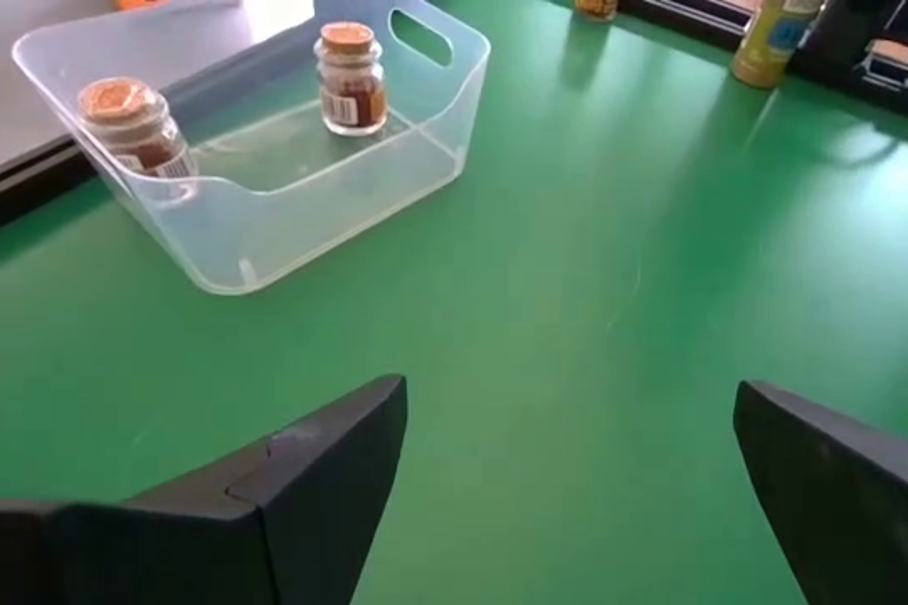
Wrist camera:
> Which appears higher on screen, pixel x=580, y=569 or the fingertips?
The fingertips.
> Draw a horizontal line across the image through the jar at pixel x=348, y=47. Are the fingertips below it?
Yes.
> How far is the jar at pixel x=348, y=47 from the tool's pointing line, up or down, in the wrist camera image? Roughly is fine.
0.09 m up.
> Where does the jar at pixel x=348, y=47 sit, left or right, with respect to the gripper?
Left.
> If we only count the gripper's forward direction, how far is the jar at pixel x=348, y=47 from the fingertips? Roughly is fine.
0.25 m.
